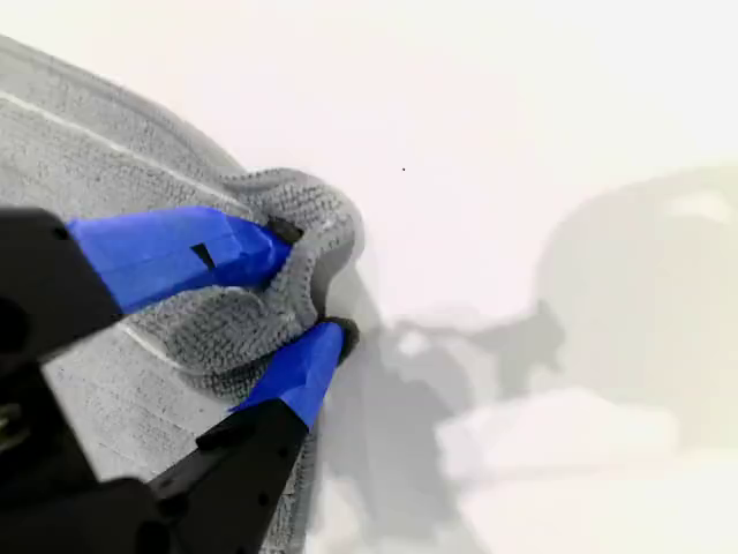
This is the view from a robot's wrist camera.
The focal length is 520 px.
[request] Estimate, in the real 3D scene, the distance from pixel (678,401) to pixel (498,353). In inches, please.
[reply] 1.6 inches
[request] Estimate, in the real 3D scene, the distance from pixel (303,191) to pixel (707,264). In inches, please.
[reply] 3.7 inches
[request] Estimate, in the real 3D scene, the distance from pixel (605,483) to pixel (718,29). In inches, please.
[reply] 4.1 inches
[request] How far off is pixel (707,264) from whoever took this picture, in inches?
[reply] 4.3 inches
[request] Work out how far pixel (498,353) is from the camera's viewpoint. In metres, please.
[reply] 0.134 metres
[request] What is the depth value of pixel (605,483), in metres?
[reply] 0.133 metres
